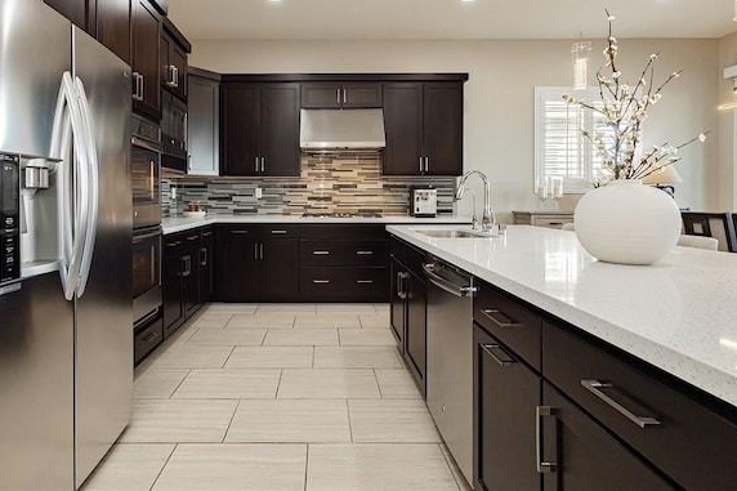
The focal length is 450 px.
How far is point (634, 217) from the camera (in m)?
1.352
